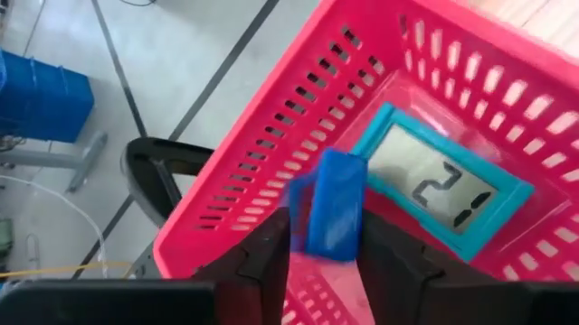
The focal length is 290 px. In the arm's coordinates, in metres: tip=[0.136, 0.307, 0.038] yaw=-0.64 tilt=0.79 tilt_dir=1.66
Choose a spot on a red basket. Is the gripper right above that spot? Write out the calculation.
Red basket: at (270, 171)
Where the gripper would land: (318, 217)
Gap right in the picture ≈ -0.028 m
Gap up in the picture ≈ 0.021 m
Picture right, in the arm's axes = (cos(yaw), sin(yaw)) = (cos(-0.64), sin(-0.64)) = (0.802, -0.597)
Picture up, in the arm's axes = (-sin(yaw), cos(yaw)) = (0.597, 0.802)
Move = gap right × picture right + gap up × picture up = -0.028 × (0.802, -0.597) + 0.021 × (0.597, 0.802) = (-0.010, 0.034) m
New position = tip + move = (0.136, 0.307) + (-0.010, 0.034) = (0.126, 0.341) m
Length of the move = √((-0.010)² + 0.034²) = 0.035 m
Lined up (within 0.02 m)? 0.035 ≥ 0.02, so no
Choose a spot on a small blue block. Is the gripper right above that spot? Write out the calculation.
Small blue block: at (334, 207)
Where the gripper would land: (318, 217)
Gap right in the picture ≈ 0.013 m
Gap up in the picture ≈ 0.002 m
Picture right, in the arm's axes = (cos(yaw), sin(yaw)) = (cos(-0.64), sin(-0.64)) = (0.802, -0.597)
Picture up, in the arm's axes = (-sin(yaw), cos(yaw)) = (0.597, 0.802)
Move = gap right × picture right + gap up × picture up = 0.013 × (0.802, -0.597) + 0.002 × (0.597, 0.802) = (0.012, -0.006) m
New position = tip + move = (0.136, 0.307) + (0.012, -0.006) = (0.148, 0.301) m
Length of the move = √(0.012² + (-0.006)²) = 0.013 m
Lined up (within 0.02 m)? 0.013 < 0.02, so yes
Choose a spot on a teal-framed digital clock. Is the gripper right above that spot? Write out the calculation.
Teal-framed digital clock: at (444, 181)
Where the gripper would land: (318, 217)
Gap right in the picture ≈ 0.041 m
Gap up in the picture ≈ 0.014 m
Picture right, in the arm's axes = (cos(yaw), sin(yaw)) = (cos(-0.64), sin(-0.64)) = (0.802, -0.597)
Picture up, in the arm's axes = (-sin(yaw), cos(yaw)) = (0.597, 0.802)
Move = gap right × picture right + gap up × picture up = 0.041 × (0.802, -0.597) + 0.014 × (0.597, 0.802) = (0.041, -0.013) m
New position = tip + move = (0.136, 0.307) + (0.041, -0.013) = (0.177, 0.294) m
Length of the move = √(0.041² + (-0.013)²) = 0.043 m
Lined up (within 0.02 m)? 0.043 ≥ 0.02, so no
